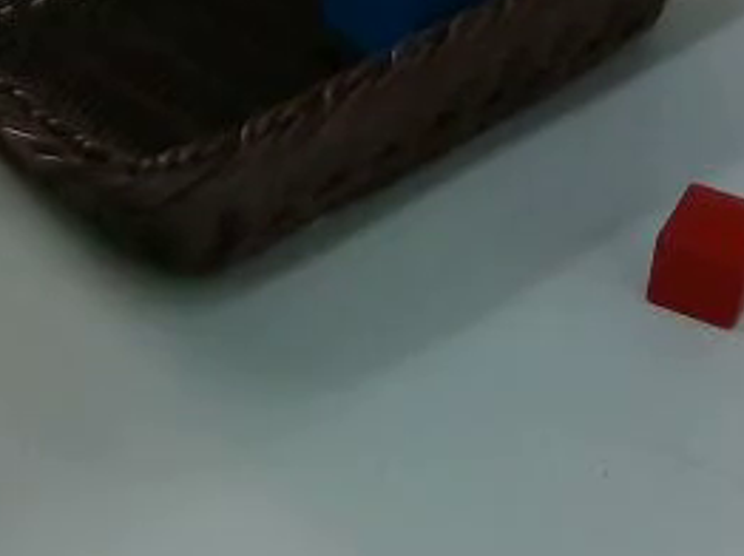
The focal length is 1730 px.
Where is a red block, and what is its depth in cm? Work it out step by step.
Position in the image: (717, 242)
Endpoints: (690, 316), (731, 193)
Size in the image = sqrt((731 - 690)^2 + (316 - 193)^2) = 130 px
True size ≈ 4.1 cm
Depth = focal length * true size / size in the image = 1730 * 4.1 / 130 = 54.6 cm
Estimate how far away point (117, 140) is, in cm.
60.6
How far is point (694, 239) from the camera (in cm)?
53.6
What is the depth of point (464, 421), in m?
0.53
